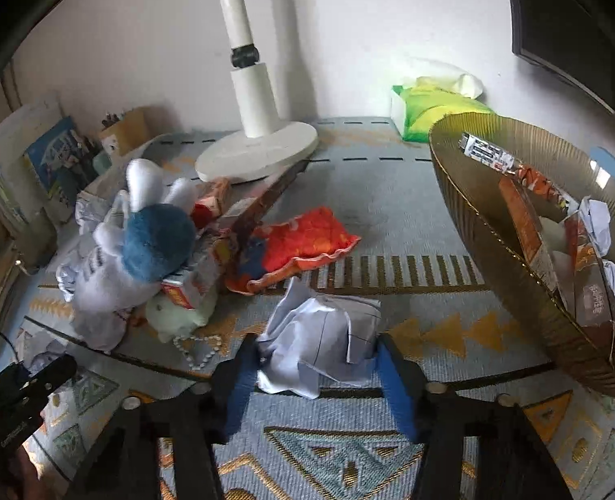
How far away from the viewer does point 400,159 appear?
0.793 ft

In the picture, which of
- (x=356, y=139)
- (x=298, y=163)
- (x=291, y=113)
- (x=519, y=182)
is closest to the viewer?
(x=519, y=182)

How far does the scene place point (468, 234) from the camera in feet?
0.301

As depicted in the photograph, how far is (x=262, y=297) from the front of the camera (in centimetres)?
14.9

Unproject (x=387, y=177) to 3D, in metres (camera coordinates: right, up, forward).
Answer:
(0.074, 0.069, 0.220)

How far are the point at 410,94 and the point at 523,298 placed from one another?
0.275m

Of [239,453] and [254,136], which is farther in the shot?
[254,136]

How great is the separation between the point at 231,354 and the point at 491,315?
0.154 m

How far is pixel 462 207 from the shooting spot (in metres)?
0.088

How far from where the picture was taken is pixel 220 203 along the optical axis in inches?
7.92

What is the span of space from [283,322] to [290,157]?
0.603 ft

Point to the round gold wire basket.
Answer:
[495, 239]

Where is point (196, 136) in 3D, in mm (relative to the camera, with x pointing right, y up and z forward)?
(-189, 198, 369)

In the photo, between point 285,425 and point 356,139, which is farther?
point 356,139

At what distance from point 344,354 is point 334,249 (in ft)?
0.207

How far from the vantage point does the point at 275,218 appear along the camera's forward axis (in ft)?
0.653

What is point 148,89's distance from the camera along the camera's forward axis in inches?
11.85

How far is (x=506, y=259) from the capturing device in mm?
67
